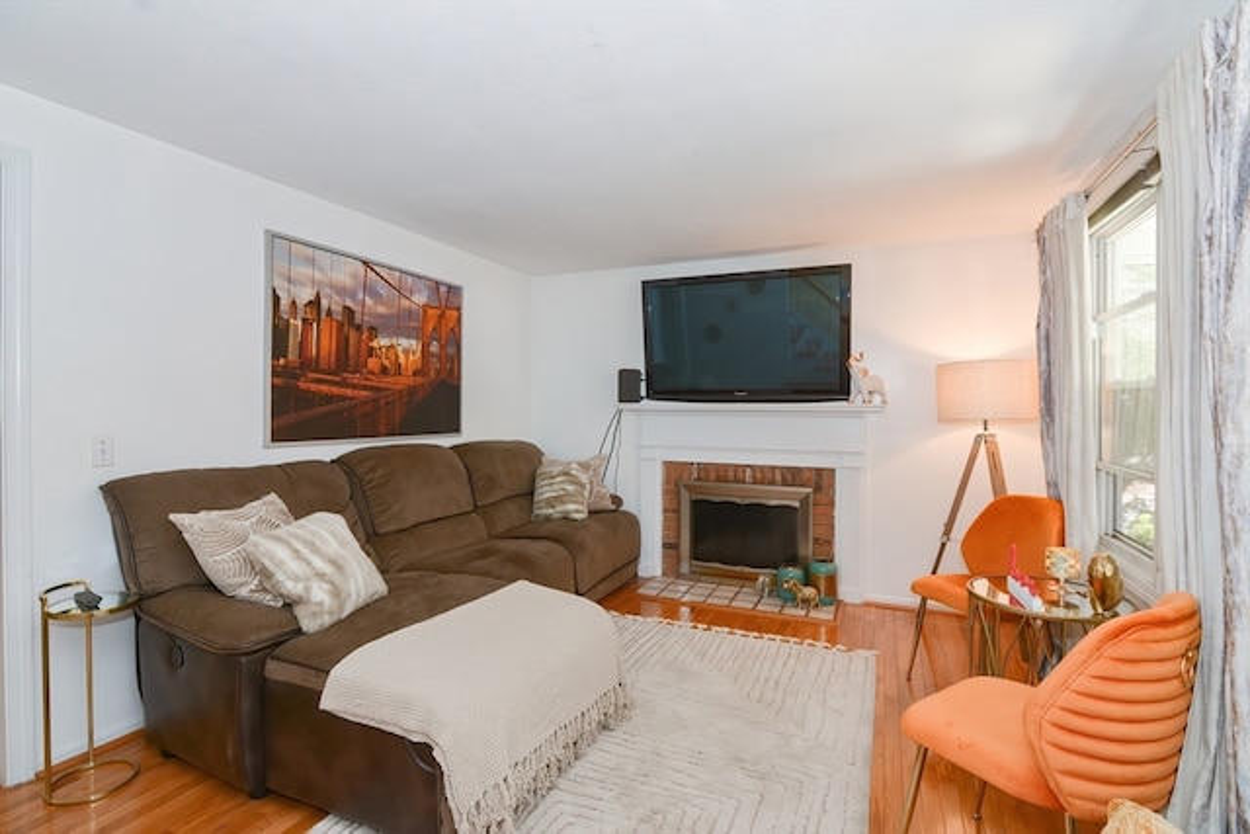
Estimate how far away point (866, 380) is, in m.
3.768
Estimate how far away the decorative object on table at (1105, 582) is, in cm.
201.8
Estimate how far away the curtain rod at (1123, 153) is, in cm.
223.4
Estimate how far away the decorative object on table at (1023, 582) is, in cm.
211.1
